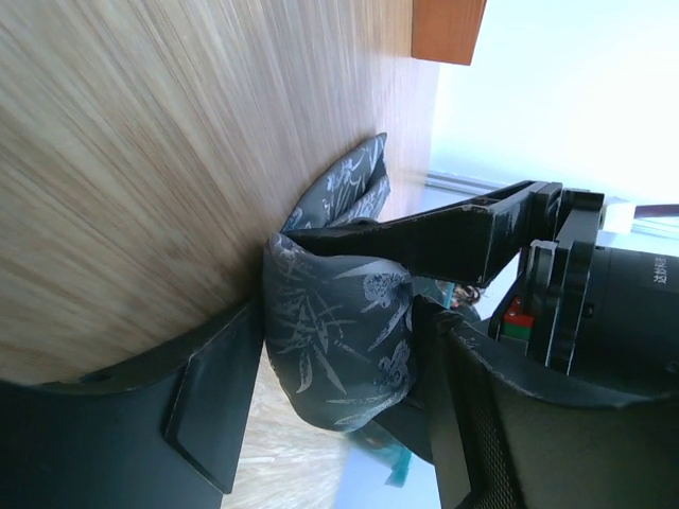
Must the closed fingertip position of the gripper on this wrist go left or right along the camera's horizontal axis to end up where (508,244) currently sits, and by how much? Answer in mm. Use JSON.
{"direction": "right", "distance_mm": 56}

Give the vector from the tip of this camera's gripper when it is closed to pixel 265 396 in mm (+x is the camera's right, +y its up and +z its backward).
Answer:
(-31, -47, -39)

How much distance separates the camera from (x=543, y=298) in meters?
0.111

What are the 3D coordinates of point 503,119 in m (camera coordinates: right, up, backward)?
(0.270, 0.224, -0.687)

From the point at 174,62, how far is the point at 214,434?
83 millimetres

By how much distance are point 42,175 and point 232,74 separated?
0.185 ft

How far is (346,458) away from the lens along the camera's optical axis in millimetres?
629

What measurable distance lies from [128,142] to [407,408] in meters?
0.113

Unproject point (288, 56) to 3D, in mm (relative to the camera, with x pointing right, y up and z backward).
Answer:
(-17, 62, -131)

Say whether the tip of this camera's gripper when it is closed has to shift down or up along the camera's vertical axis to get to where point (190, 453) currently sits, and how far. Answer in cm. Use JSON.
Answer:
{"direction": "down", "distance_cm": 2.2}

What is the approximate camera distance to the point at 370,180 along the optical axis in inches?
9.93

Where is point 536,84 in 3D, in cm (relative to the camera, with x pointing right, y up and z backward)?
(28.9, 25.2, -61.0)

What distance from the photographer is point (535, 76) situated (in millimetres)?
600

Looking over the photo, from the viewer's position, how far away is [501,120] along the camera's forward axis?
691 mm

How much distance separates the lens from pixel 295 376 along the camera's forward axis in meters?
0.124

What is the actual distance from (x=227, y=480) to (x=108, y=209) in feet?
0.255

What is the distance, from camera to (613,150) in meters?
0.673

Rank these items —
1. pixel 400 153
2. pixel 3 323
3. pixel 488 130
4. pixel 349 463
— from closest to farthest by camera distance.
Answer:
1. pixel 3 323
2. pixel 400 153
3. pixel 349 463
4. pixel 488 130

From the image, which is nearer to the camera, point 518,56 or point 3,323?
point 3,323

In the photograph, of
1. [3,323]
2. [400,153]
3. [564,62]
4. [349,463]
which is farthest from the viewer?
[349,463]

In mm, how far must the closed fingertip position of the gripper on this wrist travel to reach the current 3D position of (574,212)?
94

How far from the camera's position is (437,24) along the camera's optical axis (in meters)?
0.307

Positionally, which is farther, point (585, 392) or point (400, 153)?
point (400, 153)

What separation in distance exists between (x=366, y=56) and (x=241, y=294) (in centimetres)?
14.7

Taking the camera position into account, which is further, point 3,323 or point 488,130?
point 488,130

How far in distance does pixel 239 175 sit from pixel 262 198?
19mm

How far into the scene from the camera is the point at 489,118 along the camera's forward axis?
69.3cm
